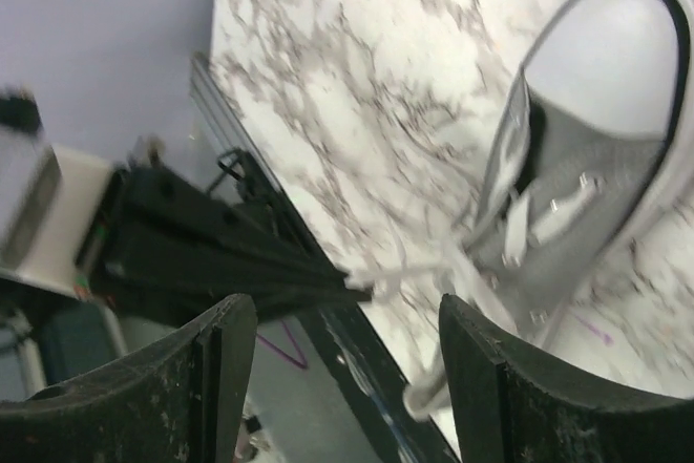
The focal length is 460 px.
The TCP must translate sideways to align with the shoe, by 4.0 inches right.
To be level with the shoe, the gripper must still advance 2.8 inches.
